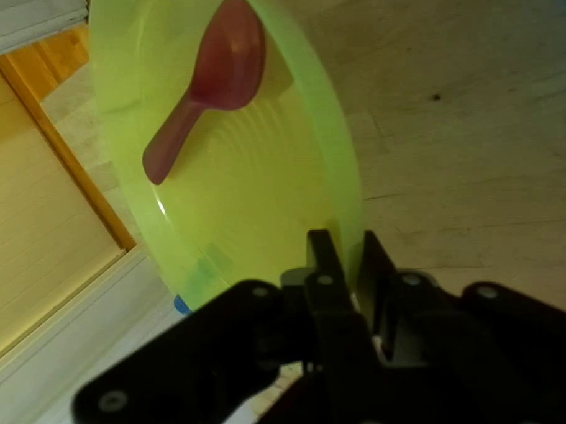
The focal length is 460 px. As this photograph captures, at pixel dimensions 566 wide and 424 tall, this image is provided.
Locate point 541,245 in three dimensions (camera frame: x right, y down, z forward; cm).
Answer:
(11.2, 1.5, 20.5)

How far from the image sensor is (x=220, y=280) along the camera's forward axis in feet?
0.97

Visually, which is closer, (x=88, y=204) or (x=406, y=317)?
(x=406, y=317)

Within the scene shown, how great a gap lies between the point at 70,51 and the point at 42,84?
41.4cm

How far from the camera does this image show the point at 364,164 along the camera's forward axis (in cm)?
23.1

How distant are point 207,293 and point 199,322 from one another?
19.5 centimetres

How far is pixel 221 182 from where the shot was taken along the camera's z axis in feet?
0.88

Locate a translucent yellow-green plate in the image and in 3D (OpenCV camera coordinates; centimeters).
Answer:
[266, 179], at (-0.9, -1.7, 24.6)

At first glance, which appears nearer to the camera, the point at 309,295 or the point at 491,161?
the point at 309,295

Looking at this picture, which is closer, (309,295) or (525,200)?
(309,295)

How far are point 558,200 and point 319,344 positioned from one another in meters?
0.14

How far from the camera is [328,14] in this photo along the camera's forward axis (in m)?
0.20

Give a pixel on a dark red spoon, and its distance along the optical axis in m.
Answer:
[232,64], 0.198 m

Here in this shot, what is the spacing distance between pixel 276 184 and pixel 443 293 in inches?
5.17

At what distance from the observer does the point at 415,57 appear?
0.19m

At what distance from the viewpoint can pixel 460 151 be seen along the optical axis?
20.0 cm

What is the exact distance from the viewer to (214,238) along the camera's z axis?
0.29 metres

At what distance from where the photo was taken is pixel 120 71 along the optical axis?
10.14 inches

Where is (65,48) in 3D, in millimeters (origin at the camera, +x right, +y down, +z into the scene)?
(-930, -702, 1900)
